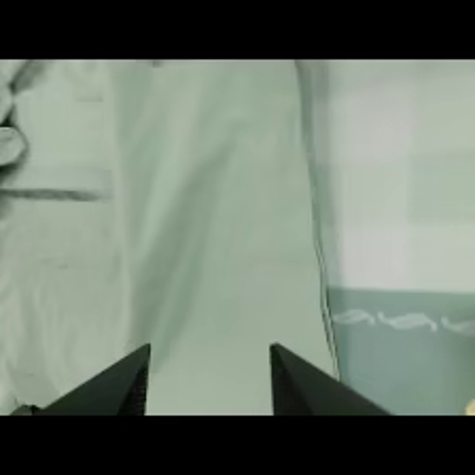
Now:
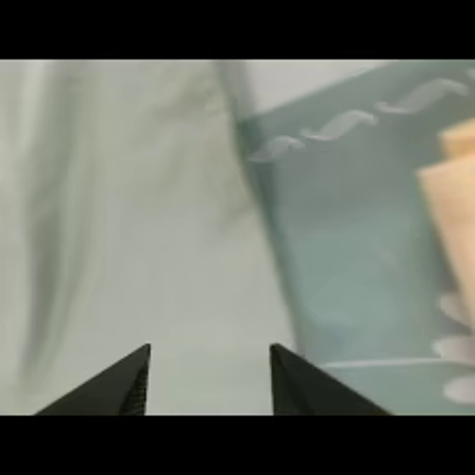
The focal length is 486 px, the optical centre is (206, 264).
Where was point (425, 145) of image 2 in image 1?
out of view
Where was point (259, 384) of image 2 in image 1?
out of view
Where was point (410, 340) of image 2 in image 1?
out of view
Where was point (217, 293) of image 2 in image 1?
hidden
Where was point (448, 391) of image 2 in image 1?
out of view
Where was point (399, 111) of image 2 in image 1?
out of view
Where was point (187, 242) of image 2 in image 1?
hidden
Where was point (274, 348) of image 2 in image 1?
on the gripper
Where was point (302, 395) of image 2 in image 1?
on the gripper
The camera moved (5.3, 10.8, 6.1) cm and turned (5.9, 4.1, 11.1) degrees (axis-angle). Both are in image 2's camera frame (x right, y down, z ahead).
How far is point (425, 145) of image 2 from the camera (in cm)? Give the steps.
In image 1: out of view, so can't triangulate
Depth by eye ≈ 20.7 cm
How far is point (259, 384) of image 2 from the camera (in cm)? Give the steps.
In image 1: out of view, so can't triangulate
Depth by eye ≈ 27.9 cm
